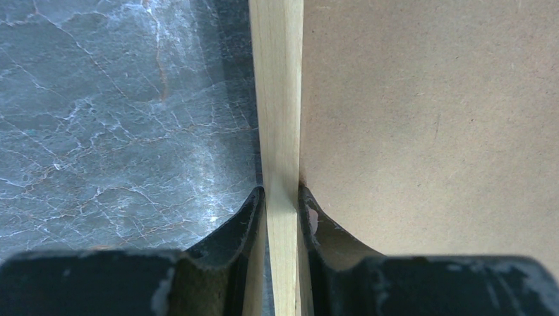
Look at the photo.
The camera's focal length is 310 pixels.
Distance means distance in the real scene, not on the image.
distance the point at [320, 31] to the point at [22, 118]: 11 centimeters
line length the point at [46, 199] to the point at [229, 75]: 11 centimeters
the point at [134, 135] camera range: 13 centimeters
